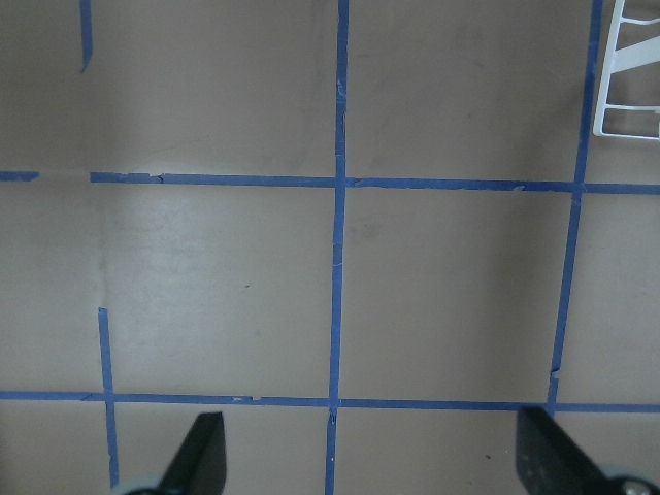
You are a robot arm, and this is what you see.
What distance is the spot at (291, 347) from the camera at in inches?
The spot at (291, 347) is at a depth of 20.3in.
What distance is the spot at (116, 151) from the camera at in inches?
The spot at (116, 151) is at a depth of 18.8in.
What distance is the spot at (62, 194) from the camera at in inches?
The spot at (62, 194) is at a depth of 19.1in.
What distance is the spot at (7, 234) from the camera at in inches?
The spot at (7, 234) is at a depth of 19.5in.
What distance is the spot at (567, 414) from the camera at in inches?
The spot at (567, 414) is at a depth of 20.8in.
